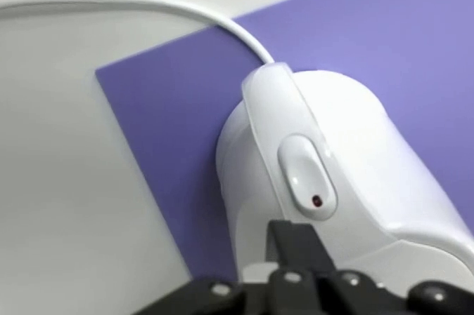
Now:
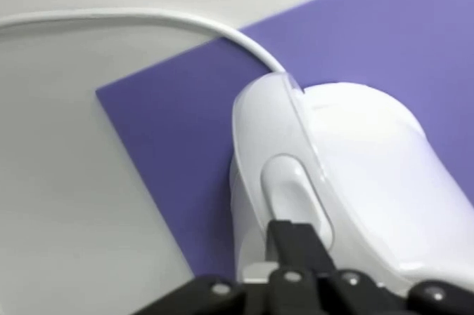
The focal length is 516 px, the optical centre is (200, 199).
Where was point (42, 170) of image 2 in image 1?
[36, 146]
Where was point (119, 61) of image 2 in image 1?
[118, 44]
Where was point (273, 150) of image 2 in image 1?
[288, 130]
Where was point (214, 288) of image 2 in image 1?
on the gripper
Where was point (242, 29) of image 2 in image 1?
[235, 18]
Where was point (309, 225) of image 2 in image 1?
moved
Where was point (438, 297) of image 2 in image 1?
on the gripper
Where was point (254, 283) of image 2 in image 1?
on the gripper
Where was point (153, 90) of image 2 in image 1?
[149, 72]
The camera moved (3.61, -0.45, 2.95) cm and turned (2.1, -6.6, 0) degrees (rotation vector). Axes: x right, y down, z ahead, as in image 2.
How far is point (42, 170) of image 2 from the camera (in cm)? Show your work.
In image 1: (36, 146)
Lens distortion: small
Corrected for the turn = (36, 146) rotated by (-2.1, 6.6, 0) degrees = (100, 166)
Disparity in x = 100 - 42 = 58 px
Pixels from centre = 100 - 200 = -100 px
Depth = (focal length · move right - pixels from centre · move ahead) / disparity = (516 · 3.61 - (-100) · 2.95) / 58 = (1862.76 - (-295)) / 58 = 2157.76 / 58 = 37.2 cm
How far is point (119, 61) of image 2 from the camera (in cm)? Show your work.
In image 1: (118, 44)
Lens distortion: small
Corrected for the turn = (118, 44) rotated by (-2.1, 6.6, 0) degrees = (179, 66)
Disparity in x = 179 - 119 = 60 px
Pixels from centre = 179 - 200 = -21 px
Depth = (focal length · move right - pixels from centre · move ahead) / disparity = (516 · 3.61 - (-21) · 2.95) / 60 = (1862.76 - (-61.95)) / 60 = 1924.71 / 60 = 32.1 cm
